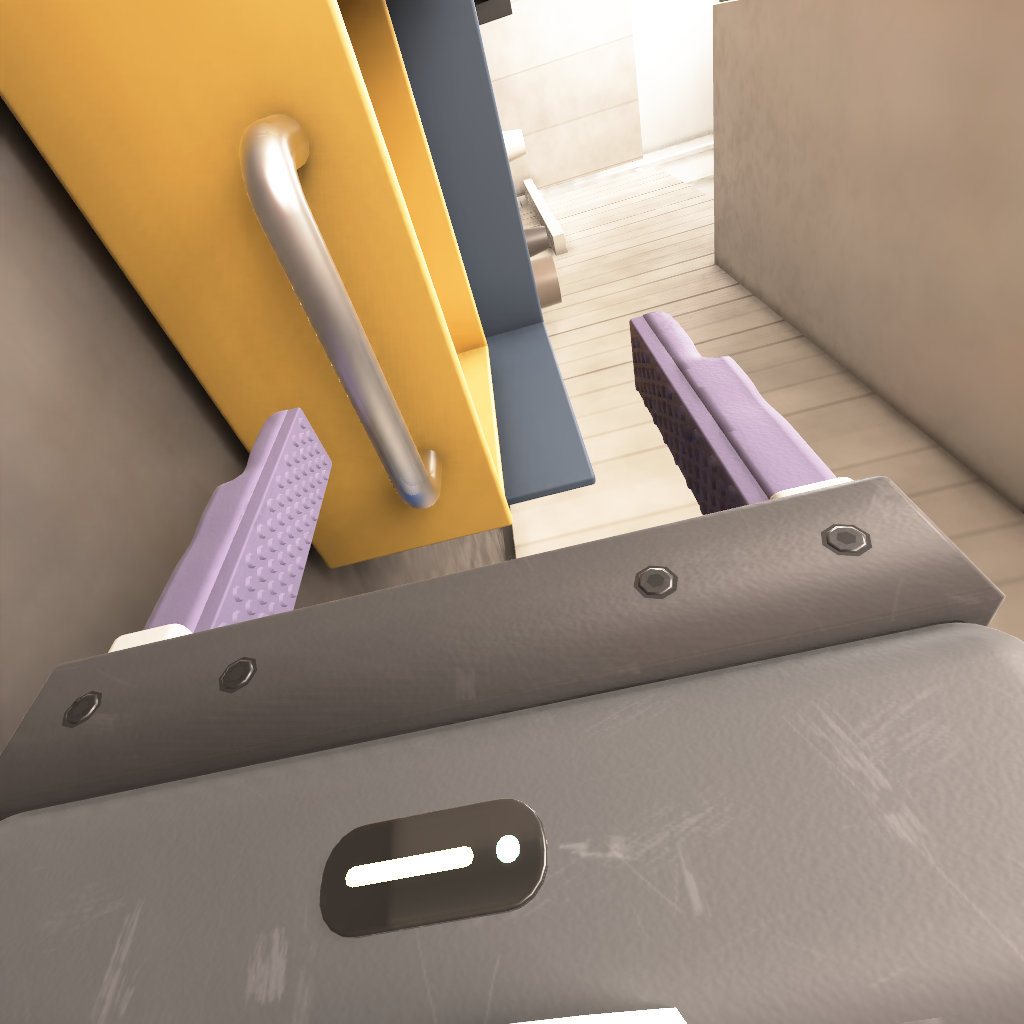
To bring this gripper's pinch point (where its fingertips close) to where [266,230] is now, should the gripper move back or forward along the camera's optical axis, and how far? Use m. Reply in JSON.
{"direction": "back", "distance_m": 0.024}

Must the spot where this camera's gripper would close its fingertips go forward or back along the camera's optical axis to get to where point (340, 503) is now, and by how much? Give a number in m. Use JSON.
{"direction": "forward", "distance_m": 0.066}

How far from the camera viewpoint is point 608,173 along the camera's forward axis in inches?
103.79

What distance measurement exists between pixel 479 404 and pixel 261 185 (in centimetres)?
19.0

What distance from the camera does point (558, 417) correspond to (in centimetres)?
30.3

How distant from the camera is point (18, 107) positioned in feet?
0.429

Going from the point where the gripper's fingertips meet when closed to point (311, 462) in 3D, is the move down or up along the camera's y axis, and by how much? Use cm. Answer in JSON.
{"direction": "down", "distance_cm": 1.9}

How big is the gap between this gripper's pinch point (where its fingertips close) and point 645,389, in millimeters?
47

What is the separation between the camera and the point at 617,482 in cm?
89.5

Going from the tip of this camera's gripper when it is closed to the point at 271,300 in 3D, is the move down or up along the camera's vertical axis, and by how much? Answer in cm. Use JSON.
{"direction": "up", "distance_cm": 3.2}

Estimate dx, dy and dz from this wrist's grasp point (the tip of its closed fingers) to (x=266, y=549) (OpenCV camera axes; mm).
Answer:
(-39, 40, -37)

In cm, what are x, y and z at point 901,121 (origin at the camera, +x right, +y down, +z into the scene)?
(50.3, -50.5, 70.4)

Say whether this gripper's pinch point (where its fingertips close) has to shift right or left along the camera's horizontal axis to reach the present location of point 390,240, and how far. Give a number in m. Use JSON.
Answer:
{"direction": "left", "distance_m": 0.023}

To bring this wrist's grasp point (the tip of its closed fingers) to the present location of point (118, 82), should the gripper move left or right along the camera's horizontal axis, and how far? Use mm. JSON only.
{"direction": "left", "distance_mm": 82}

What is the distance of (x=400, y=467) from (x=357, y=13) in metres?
0.238

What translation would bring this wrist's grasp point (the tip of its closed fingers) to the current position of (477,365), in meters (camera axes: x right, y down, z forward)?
(-0.010, -0.061, 0.194)

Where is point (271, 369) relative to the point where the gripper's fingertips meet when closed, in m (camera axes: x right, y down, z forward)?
(-0.067, -0.015, 0.029)

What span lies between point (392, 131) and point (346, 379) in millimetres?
212

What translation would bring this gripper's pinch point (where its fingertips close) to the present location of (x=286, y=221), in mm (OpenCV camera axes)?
(-40, -34, -26)

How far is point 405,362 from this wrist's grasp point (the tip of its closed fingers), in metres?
0.043
